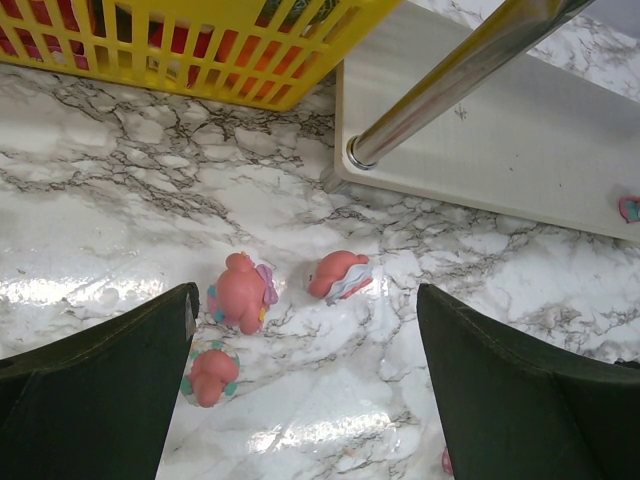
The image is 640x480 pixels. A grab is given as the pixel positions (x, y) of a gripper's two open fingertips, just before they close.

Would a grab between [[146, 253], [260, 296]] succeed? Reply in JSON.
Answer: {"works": false, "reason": "finger_hits_object"}

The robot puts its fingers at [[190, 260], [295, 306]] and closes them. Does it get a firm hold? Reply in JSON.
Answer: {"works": true}

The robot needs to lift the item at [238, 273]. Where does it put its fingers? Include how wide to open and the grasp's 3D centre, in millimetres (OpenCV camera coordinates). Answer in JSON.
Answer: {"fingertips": [[220, 245], [260, 344]], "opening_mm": 82, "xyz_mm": [-63, 38, 302]}

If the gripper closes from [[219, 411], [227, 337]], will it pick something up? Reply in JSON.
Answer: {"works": true}

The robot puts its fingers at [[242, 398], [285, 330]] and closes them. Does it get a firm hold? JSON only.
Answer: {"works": false, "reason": "slips"}

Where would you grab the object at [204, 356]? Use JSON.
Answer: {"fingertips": [[183, 413], [232, 340]]}

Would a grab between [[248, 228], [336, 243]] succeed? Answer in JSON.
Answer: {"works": false, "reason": "slips"}

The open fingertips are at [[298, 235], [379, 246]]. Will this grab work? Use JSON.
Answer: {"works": false, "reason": "misses"}

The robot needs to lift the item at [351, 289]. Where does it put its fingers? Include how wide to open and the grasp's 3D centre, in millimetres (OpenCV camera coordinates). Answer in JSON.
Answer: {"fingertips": [[317, 245], [349, 306]], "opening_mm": 59, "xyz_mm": [9, 26, 331]}

